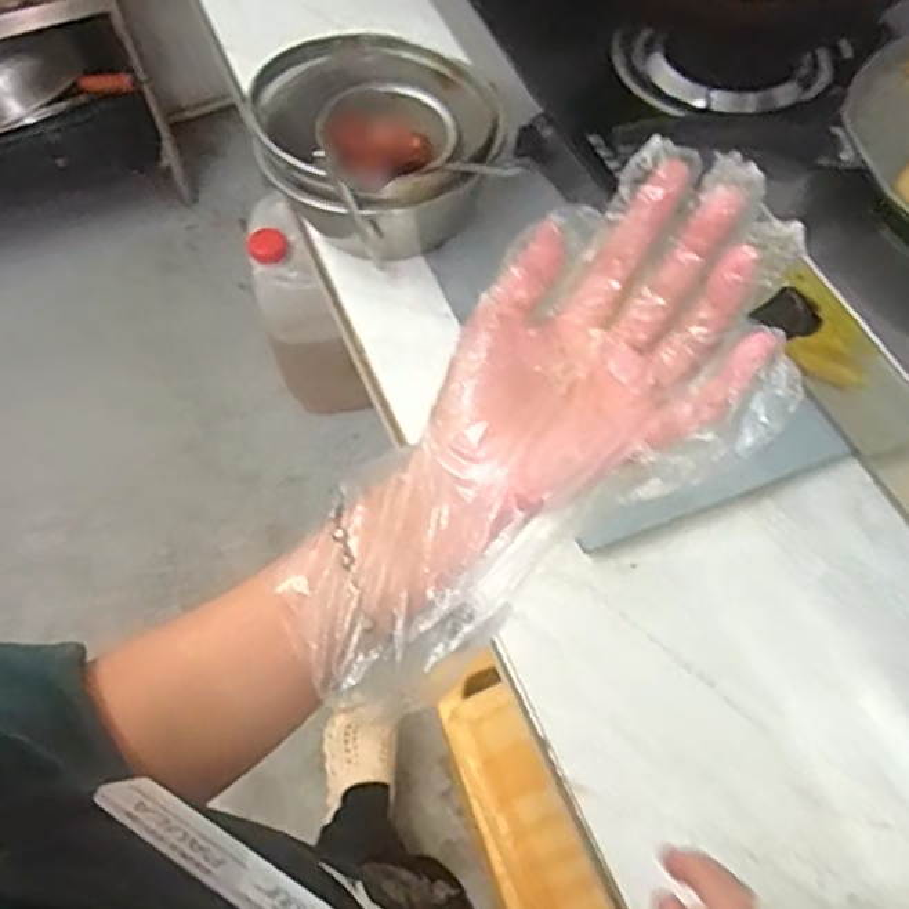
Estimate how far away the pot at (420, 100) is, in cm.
80.9
